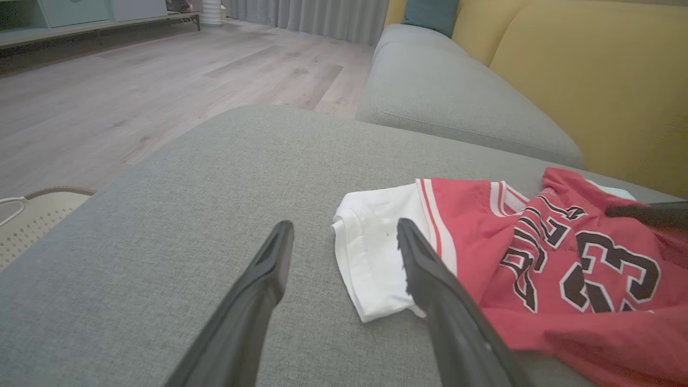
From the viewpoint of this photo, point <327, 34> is 330 cm away.
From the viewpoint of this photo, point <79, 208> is 24 cm away.
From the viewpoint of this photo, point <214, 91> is 139 cm away.
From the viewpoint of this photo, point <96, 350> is 15 cm away.
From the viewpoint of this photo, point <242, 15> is 331 cm away.
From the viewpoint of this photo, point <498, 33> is 138 cm away.
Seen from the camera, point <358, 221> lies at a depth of 23 cm.
